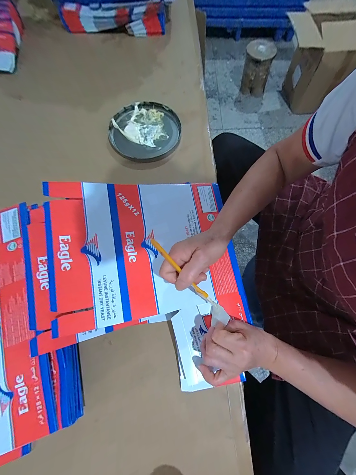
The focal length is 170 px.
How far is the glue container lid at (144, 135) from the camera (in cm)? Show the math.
Edges: (108, 132), (181, 132)
Physical size parallel to the image plane ≈ 17.7 cm
Size in the image = 181 - 108 = 73 px
Depth = focal length · physical size / size in the image = 170 · 17.7 / 73 = 41.2 cm
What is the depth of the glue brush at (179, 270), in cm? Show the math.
Edges: (150, 240), (212, 305)
Physical size parallel to the image plane ≈ 12.3 cm
Size in the image = √((212 - 150)² + (305 - 240)²) = 90 px
Depth = focal length · physical size / size in the image = 170 · 12.3 / 90 = 23.2 cm
